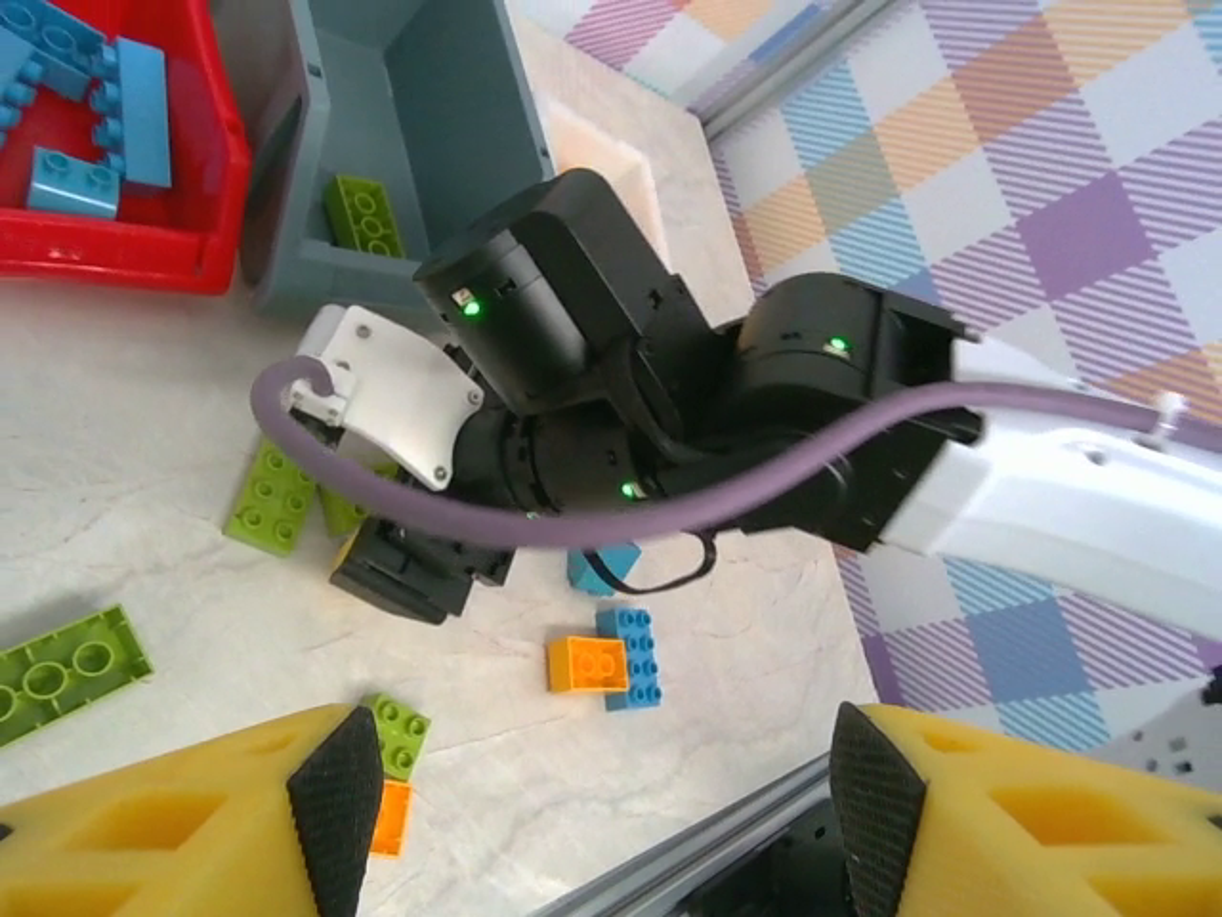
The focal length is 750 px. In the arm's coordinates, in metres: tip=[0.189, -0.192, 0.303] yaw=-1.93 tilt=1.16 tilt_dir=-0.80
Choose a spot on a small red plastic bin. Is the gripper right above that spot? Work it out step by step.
Small red plastic bin: at (172, 239)
Where the gripper would land: (50, 839)
Gap right in the image: about -0.039 m, ignoring height (the point only appears right of the landing spot because of the viewpoint)
Gap up in the image: about 0.237 m
Image right, in the arm's axes = (cos(yaw), sin(yaw)) = (cos(-1.93), sin(-1.93)) = (-0.352, -0.936)
Image up, in the arm's axes = (-sin(yaw), cos(yaw)) = (0.936, -0.352)
Move = gap right * image right + gap up * image up = -0.039 * (-0.352, -0.936) + 0.237 * (0.936, -0.352) = (0.236, -0.047) m
Goal = tip + move = (0.189, -0.192) + (0.236, -0.047) = (0.425, -0.239) m
Length of the move = sqrt(0.236^2 + (-0.047)^2) = 0.241 m
Lined up (within 0.02 m)? 0.241 >= 0.02, so no
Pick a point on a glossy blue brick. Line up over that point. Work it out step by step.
Glossy blue brick: at (621, 572)
Where the gripper would land: (50, 839)
Gap right in the image: about 0.268 m
Gap up in the image: about 0.167 m
Image right, in the arm's axes = (cos(yaw), sin(yaw)) = (cos(-1.93), sin(-1.93)) = (-0.352, -0.936)
Image up, in the arm's axes = (-sin(yaw), cos(yaw)) = (0.936, -0.352)
Move = gap right * image right + gap up * image up = 0.268 * (-0.352, -0.936) + 0.167 * (0.936, -0.352) = (0.062, -0.310) m
Goal = tip + move = (0.189, -0.192) + (0.062, -0.310) = (0.251, -0.502) m
Length of the move = sqrt(0.062^2 + (-0.310)^2) = 0.316 m
Lined up already (within 0.02 m)? 0.316 >= 0.02, so no
